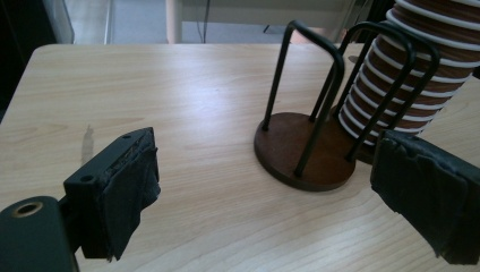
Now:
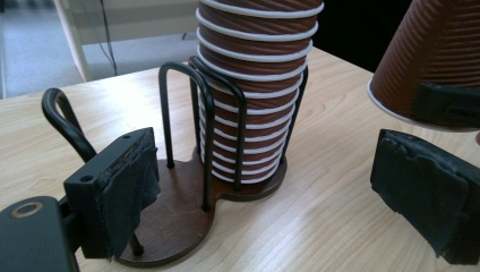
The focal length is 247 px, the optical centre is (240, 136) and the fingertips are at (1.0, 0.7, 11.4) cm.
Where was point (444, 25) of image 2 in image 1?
out of view
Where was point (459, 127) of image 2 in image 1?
out of view
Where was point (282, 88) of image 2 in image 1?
[471, 61]
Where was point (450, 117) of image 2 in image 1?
out of view
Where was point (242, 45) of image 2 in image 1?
[457, 10]
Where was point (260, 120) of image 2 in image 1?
[435, 88]
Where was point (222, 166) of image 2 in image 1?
[359, 122]
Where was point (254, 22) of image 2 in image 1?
out of view
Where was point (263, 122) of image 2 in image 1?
[435, 91]
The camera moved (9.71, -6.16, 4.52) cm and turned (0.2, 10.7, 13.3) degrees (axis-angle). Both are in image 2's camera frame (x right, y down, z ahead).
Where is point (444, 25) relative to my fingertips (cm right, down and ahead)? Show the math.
In image 1: out of view, so can't triangulate
Depth ≈ 14.9 cm
Right of the camera ≈ 12.5 cm
Down from the camera ≈ -6.8 cm
From the fingertips = (right, down, depth) - fingertips = (12.5, -6.8, 14.9) - (1.0, 0.7, 11.4) = (11.5, -7.5, 3.5) cm
If I closed now, would that point be between the fingertips? no
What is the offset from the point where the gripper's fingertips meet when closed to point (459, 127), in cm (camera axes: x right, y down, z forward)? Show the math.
In image 1: out of view, so can't triangulate
Depth ≈ 16.7 cm
Right of the camera ≈ 15.0 cm
Down from the camera ≈ -0.6 cm
From the fingertips = (right, down, depth) - fingertips = (15.0, -0.6, 16.7) - (1.0, 0.7, 11.4) = (14.0, -1.3, 5.3) cm
If I closed now, would that point be between the fingertips? no
